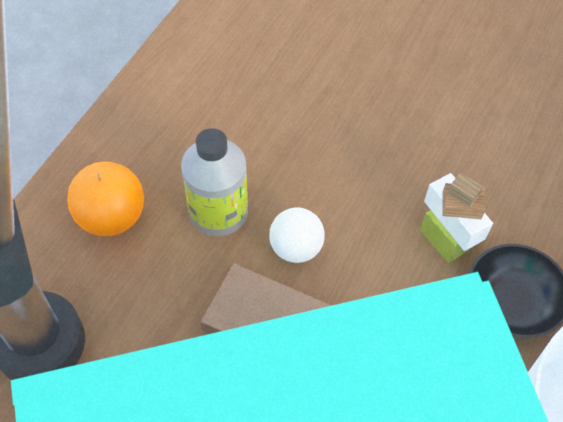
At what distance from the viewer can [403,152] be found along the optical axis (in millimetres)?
934

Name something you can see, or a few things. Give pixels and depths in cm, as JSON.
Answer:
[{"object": "bowl", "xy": [523, 288], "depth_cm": 84.4}, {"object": "ball", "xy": [296, 235], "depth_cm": 81.5}]

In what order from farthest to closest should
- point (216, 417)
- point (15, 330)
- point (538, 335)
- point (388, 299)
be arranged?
point (538, 335), point (15, 330), point (388, 299), point (216, 417)

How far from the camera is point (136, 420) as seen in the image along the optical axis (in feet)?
1.166

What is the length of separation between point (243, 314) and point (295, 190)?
0.169m

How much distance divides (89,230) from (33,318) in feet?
0.478

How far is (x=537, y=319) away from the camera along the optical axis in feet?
2.705

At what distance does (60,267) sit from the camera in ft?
2.796

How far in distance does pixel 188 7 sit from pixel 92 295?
41.1 centimetres

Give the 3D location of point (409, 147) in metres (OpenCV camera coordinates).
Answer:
(0.147, -0.073, 0.938)

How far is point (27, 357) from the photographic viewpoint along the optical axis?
2.510 ft

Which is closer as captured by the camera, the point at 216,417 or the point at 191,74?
the point at 216,417

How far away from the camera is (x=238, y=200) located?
831 mm

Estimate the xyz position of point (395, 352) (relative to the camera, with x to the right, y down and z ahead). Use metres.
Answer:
(0.052, 0.065, 0.373)

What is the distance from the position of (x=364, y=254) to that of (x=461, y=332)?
1.598 ft

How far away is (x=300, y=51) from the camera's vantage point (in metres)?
1.009

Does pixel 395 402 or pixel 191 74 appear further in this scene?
pixel 191 74

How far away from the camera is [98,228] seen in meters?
0.829
